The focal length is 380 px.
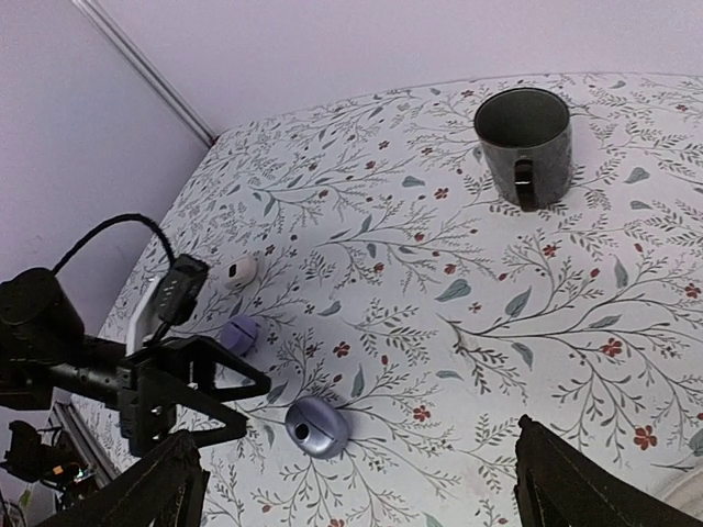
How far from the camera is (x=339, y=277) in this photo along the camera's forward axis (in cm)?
40.8

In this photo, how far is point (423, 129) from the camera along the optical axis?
1.589 feet

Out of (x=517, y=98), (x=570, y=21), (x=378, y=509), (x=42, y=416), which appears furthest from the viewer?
(x=42, y=416)

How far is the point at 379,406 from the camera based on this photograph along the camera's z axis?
30.6 cm

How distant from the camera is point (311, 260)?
0.45 m

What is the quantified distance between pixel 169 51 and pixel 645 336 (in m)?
0.91

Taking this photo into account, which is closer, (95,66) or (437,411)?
(437,411)

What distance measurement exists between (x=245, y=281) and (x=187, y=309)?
0.20m

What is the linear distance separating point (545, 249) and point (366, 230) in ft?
0.66

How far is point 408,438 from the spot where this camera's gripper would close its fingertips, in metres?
0.21

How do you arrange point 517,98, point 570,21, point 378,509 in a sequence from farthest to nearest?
point 570,21 → point 517,98 → point 378,509

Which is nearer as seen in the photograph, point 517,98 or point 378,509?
point 378,509

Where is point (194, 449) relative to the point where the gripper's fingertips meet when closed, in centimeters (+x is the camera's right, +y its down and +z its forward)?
(-4.7, 0.2, -0.1)

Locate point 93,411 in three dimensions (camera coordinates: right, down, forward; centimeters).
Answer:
(-44.9, 26.1, 50.5)

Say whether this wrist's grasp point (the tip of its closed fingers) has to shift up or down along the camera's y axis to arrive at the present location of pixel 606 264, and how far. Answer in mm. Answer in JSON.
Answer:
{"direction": "up", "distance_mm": 50}

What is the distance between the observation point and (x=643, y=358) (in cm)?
21.9

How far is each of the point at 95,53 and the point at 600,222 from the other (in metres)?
0.95

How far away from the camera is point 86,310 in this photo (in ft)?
2.18

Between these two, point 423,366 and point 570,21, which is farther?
point 570,21

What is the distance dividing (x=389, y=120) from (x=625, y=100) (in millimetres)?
337

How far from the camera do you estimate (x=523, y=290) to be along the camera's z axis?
0.988 ft

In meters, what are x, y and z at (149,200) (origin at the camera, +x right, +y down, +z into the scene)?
(-0.474, -0.141, 0.779)

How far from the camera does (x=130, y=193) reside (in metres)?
0.73

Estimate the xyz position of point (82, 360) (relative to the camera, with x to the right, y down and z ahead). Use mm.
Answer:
(-222, 82, 245)

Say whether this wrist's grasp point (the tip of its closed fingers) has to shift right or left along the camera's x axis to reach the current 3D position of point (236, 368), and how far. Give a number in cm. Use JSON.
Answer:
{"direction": "left", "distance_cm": 10.8}

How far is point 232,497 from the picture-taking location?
0.31 m

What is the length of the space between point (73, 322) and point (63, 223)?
545 millimetres
